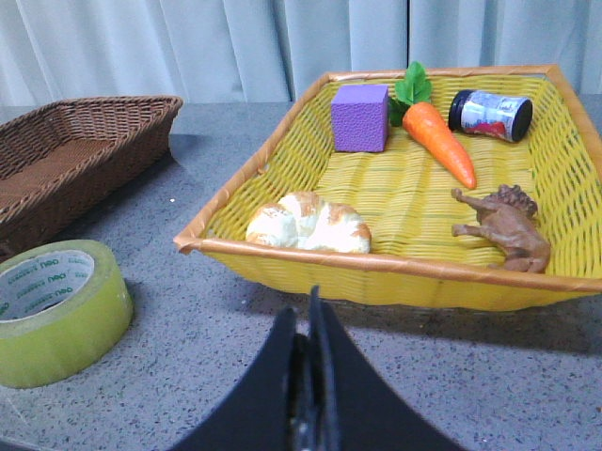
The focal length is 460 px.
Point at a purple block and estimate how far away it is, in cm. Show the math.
Location: (358, 107)
Endpoints: (359, 85), (359, 150)
Span in the image = 150 - 85 = 65 px
True span ~ 7.9 cm
Depth = focal length * true span / span in the image = 460 * 7.9 / 65 = 55.9 cm
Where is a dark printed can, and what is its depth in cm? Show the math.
Location: (477, 112)
Endpoints: (487, 135), (493, 94)
Span in the image = sqrt((493 - 487)**2 + (135 - 94)**2) = 41 px
True span ~ 4.5 cm
Depth = focal length * true span / span in the image = 460 * 4.5 / 41 = 50.5 cm
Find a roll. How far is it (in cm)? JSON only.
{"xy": [66, 301], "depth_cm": 32.1}
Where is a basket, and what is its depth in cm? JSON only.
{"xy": [420, 267], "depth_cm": 27.7}
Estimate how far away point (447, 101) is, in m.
0.571
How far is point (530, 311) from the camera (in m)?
0.326
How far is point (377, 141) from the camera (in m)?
0.534
